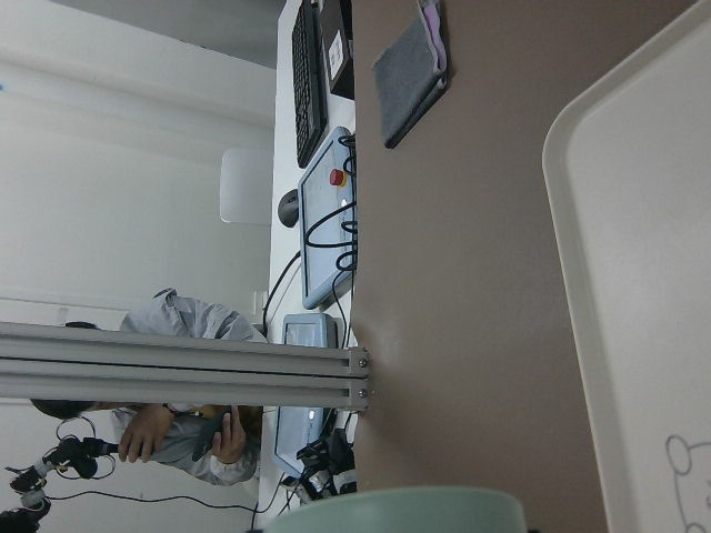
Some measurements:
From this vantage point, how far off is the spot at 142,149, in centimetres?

about 261.8 centimetres

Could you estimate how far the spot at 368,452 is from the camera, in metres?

about 0.559 metres

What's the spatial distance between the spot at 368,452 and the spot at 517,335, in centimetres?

about 25.0 centimetres

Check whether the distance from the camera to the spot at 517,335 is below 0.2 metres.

no

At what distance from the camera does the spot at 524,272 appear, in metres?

about 0.390 metres

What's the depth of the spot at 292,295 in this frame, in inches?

about 45.3 inches

